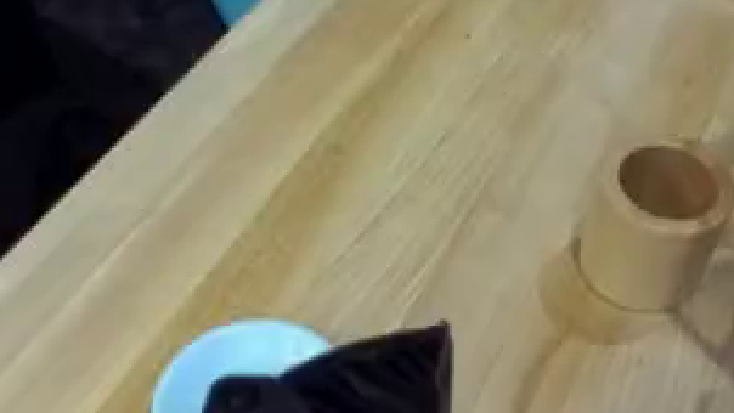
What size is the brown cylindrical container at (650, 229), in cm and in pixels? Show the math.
Actual size ≈ 7.6 cm
Edge pixels: (624, 307), (681, 147)
Size in pixels = √((681 − 624)² + (307 − 147)²) = 170 px
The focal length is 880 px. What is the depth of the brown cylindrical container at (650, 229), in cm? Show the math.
Distance from the camera = focal length × actual size ÷ size in pixels = 880 × 7.6 ÷ 170 = 39.3 cm
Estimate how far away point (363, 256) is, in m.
0.420
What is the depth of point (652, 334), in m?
0.403
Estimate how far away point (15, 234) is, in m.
1.088
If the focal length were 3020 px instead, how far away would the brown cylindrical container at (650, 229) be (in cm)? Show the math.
Distance from the camera = focal length × actual size ÷ size in pixels = 3020 × 7.6 ÷ 170 = 135.0 cm
